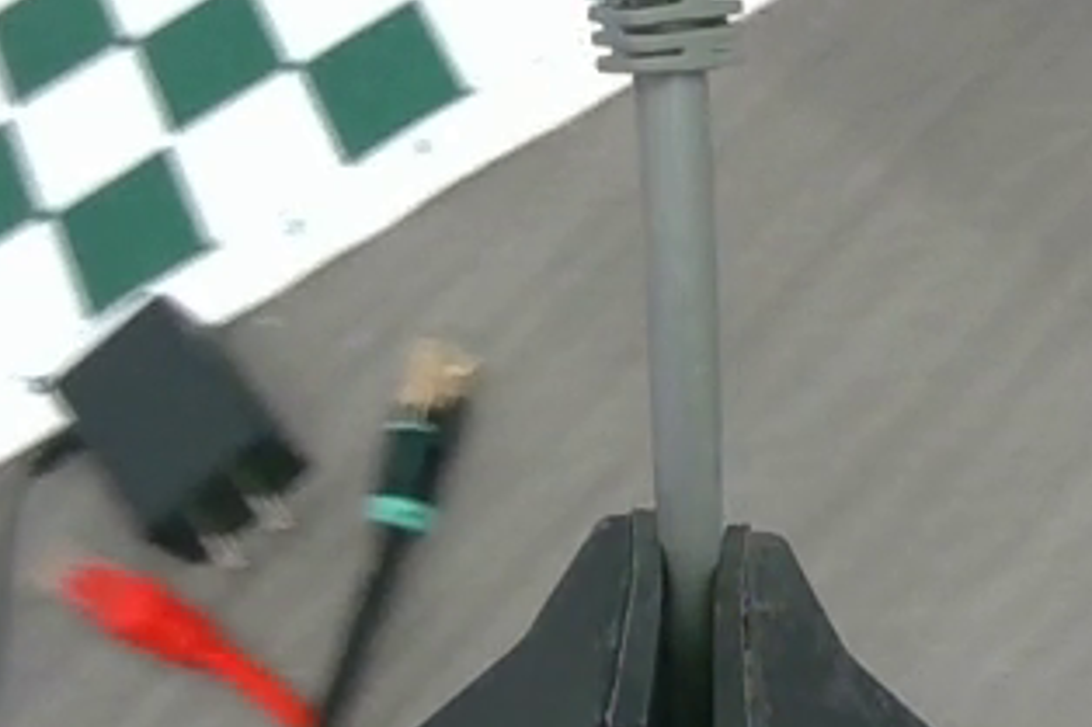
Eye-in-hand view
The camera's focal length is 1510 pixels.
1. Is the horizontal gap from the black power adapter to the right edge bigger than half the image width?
Yes
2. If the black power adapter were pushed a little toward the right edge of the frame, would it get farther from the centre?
No
